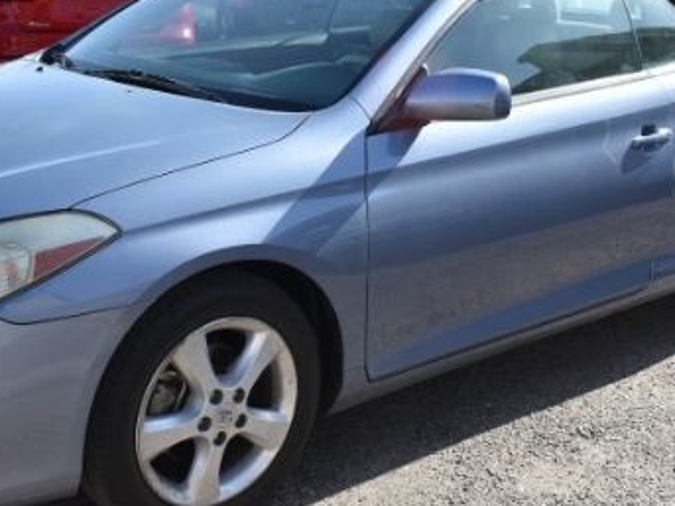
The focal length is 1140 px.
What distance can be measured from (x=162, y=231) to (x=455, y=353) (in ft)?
3.89

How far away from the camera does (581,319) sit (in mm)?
3955

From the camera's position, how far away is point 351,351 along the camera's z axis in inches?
125

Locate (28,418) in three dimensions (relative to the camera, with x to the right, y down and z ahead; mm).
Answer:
(-692, 371, 2517)

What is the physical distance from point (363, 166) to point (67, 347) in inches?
39.4

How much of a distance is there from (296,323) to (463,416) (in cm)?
107

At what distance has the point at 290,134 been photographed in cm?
305

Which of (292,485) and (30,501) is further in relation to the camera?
(292,485)

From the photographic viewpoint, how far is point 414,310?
10.8ft

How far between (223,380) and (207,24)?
151 cm

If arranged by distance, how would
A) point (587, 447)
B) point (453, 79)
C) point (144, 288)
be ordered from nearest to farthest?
point (144, 288), point (453, 79), point (587, 447)

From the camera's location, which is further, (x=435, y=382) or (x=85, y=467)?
(x=435, y=382)

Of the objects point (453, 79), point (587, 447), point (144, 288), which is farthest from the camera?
point (587, 447)

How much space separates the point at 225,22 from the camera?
3851 millimetres

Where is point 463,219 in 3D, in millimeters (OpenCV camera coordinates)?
(367, -99, 3359)

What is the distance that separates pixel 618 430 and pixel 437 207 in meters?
1.11

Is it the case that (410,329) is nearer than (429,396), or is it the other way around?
(410,329)

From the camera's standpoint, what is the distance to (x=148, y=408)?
9.07 ft

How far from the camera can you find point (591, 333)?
4.73 metres

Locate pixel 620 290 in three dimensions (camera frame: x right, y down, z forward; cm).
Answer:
(98, 13, 404)

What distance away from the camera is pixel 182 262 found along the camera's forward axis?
2671 mm

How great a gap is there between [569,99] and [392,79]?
81cm

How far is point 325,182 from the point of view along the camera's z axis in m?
3.02
